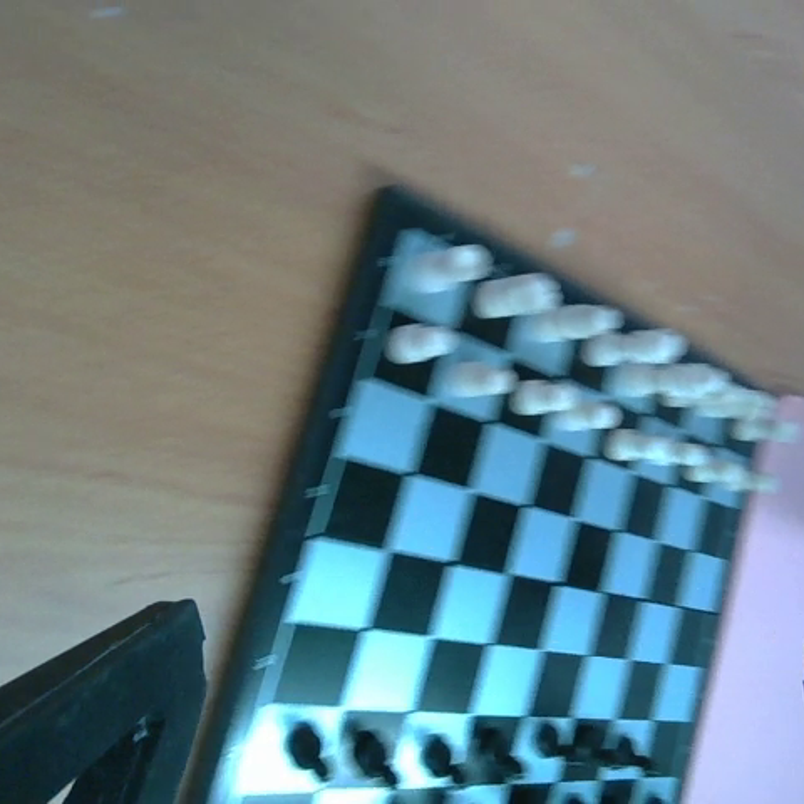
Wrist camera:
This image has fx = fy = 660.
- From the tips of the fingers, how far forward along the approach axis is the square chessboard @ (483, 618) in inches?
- 6.1 inches
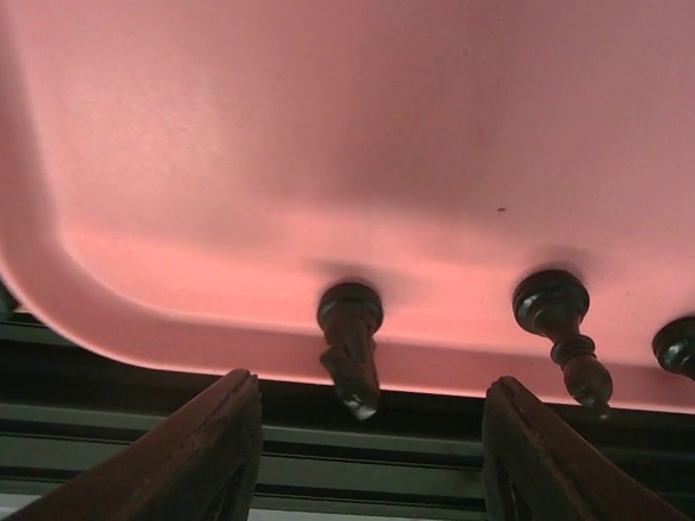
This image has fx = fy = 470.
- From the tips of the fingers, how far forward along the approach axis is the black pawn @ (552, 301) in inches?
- 1.1 inches
